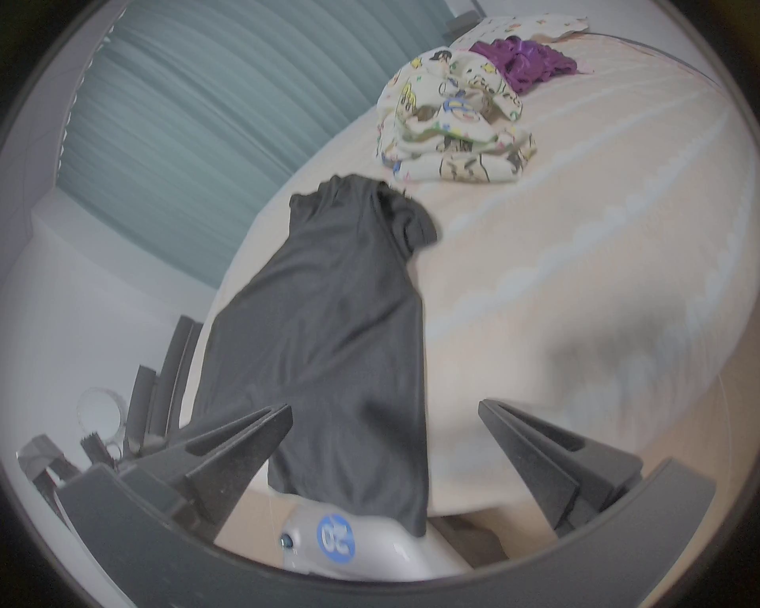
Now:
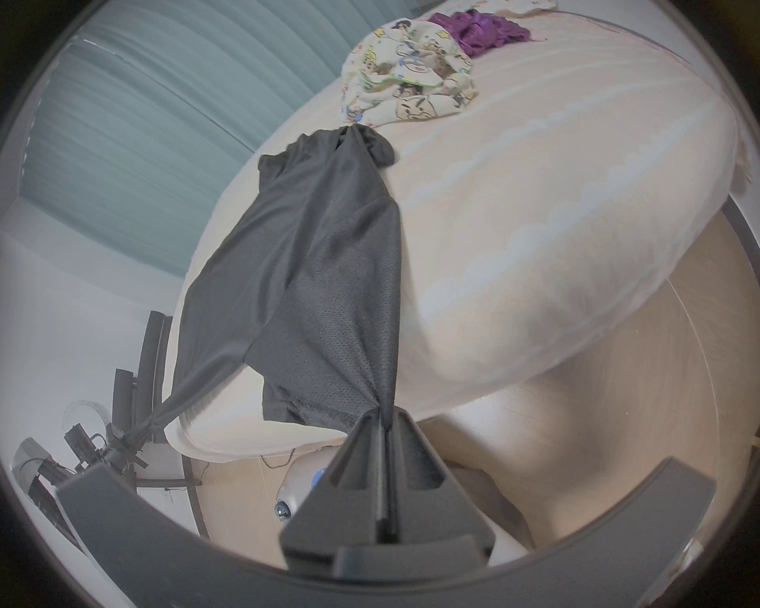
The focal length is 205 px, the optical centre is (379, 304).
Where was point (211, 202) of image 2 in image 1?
[247, 220]
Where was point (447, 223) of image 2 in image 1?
[496, 366]
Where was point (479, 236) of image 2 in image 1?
[530, 394]
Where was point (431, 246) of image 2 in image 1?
[474, 393]
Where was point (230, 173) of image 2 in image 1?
[266, 193]
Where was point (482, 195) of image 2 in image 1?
[543, 332]
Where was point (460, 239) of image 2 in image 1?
[509, 394]
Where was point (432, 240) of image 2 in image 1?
[476, 385]
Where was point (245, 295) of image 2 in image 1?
[268, 359]
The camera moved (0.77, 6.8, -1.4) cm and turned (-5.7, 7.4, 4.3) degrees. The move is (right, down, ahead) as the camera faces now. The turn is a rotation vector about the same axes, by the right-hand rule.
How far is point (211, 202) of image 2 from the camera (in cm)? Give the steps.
In image 1: (247, 220)
Lens distortion: too large to triangulate
Depth by eye ≈ 135.3 cm
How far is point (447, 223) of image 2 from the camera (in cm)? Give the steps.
In image 1: (496, 366)
Lens distortion: too large to triangulate
Depth by eye ≈ 11.9 cm
